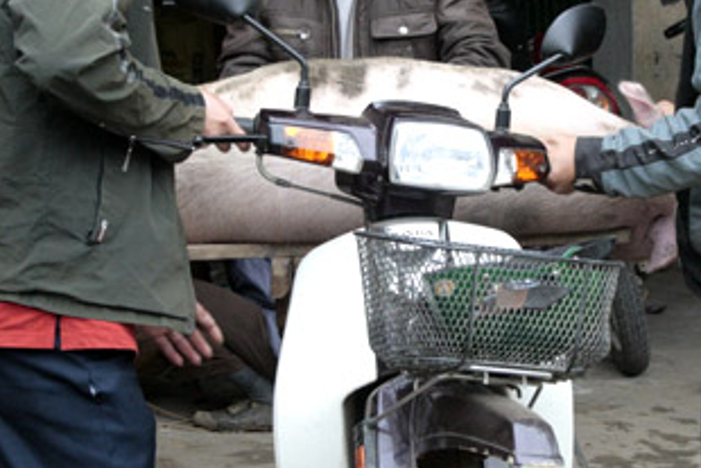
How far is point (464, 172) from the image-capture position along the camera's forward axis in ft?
9.64

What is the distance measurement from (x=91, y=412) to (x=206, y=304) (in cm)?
263

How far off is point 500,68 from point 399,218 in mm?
1107

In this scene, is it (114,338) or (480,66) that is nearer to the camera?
(114,338)

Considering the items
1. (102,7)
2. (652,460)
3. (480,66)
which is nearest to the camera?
(102,7)

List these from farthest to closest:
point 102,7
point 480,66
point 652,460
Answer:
point 652,460
point 480,66
point 102,7

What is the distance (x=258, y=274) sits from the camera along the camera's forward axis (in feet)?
18.6

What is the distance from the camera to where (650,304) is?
7.29m

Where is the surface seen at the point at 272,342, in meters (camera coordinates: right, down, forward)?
(-0.25, 0.35, 5.50)

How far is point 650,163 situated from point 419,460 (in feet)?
2.20

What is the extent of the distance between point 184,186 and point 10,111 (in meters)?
0.94

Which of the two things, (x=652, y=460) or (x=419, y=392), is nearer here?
(x=419, y=392)

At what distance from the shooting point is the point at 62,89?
2613 millimetres

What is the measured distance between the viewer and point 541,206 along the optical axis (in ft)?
12.0

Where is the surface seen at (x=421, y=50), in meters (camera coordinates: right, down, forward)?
(0.18, -0.46, 4.27)

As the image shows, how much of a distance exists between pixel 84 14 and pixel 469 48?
176 cm

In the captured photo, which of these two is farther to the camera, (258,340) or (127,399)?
(258,340)

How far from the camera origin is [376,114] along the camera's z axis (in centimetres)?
298

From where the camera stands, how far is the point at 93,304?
9.03 feet

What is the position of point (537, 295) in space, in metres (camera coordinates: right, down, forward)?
(0.28, 0.09, 2.57)

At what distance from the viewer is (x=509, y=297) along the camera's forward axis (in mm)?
2565

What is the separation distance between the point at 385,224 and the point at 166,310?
406mm

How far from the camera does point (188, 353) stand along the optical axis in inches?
127
